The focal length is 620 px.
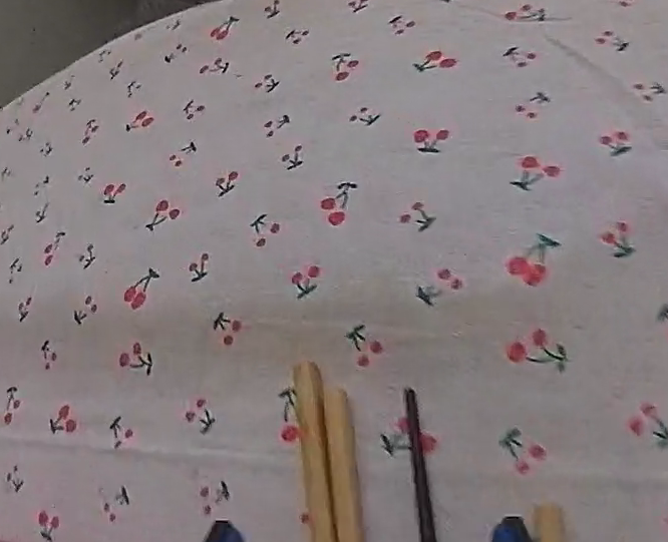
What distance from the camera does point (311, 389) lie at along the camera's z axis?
200 millimetres

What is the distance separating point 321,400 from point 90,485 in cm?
10.5

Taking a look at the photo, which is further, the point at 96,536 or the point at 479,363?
the point at 96,536

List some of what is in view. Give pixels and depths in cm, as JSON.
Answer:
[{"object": "cherry-print tablecloth", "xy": [481, 174], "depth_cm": 21.1}]

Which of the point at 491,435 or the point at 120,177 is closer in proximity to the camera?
the point at 491,435

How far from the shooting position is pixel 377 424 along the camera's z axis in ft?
0.617

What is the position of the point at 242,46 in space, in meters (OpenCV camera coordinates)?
(-0.047, -0.117, 0.303)

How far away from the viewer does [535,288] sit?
0.603ft

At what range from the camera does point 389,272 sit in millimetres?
206

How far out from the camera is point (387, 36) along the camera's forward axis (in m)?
0.267

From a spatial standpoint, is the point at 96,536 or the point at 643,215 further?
the point at 96,536

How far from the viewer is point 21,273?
29.1 centimetres

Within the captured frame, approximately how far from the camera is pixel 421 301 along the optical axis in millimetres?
196

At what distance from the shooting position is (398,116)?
0.785ft

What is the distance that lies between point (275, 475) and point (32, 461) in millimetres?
125

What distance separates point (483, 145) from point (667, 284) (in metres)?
0.082

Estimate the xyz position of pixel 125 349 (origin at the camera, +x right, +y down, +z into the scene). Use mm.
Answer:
(-85, 29, 240)

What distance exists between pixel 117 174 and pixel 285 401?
156mm
